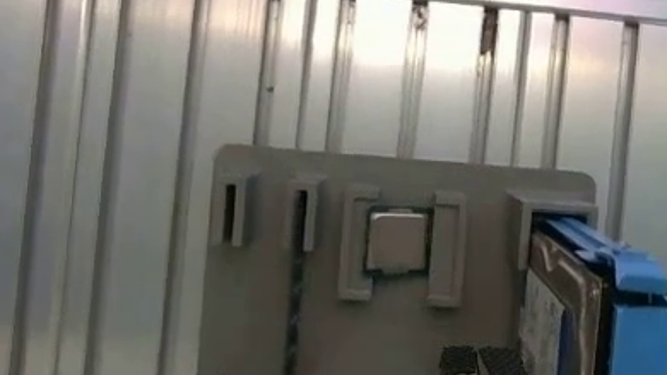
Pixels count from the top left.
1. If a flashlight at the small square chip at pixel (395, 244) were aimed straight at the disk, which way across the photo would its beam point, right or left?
right
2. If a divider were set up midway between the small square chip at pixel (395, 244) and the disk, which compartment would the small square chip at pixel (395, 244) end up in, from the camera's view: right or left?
left
